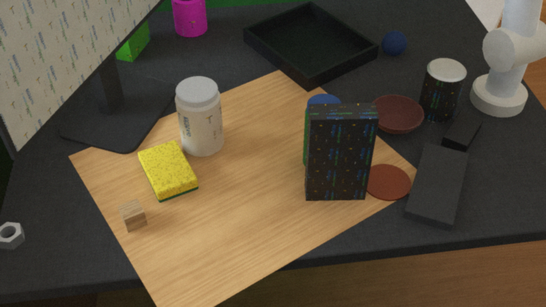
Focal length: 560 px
Operator: Estimate how far from the lens the can at pixel <442, 89> is.
A) 106.5 centimetres B) 175.2 centimetres
Robot: A)
Operator: Not the pixel distance, the real one: how far is the spot at pixel <27, 209> from the bowl at pixel <398, 114>?
A) 50.2 centimetres B) 35.0 centimetres C) 71.9 centimetres
Robot: C)
Operator: How far into the scene is the box at pixel <339, 150>, counting from the camera?
A) 143.7 centimetres B) 89.6 centimetres
Robot: B)
Operator: Check whether the block at pixel <132, 215> lies at a greater depth than the bowl at pixel <398, 114>.
A) No B) Yes
Robot: A)
